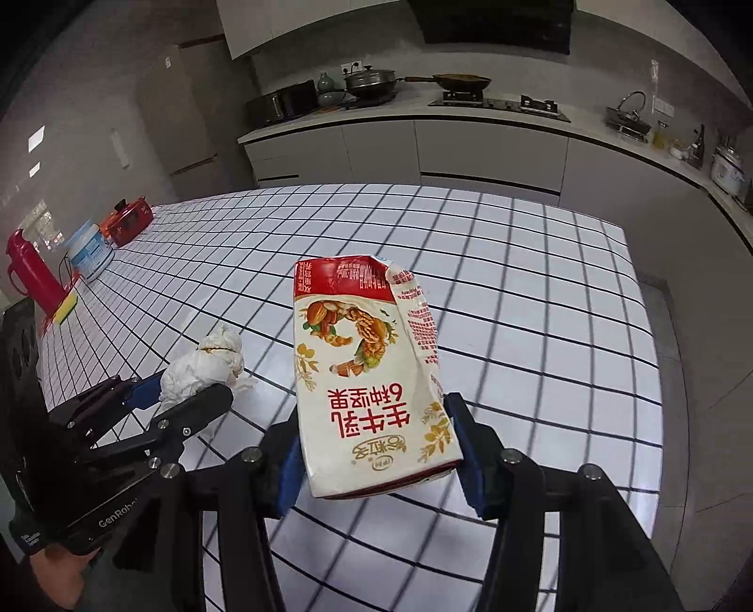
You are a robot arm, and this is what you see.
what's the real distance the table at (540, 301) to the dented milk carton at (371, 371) about 8.0 in
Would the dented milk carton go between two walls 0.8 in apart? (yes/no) no
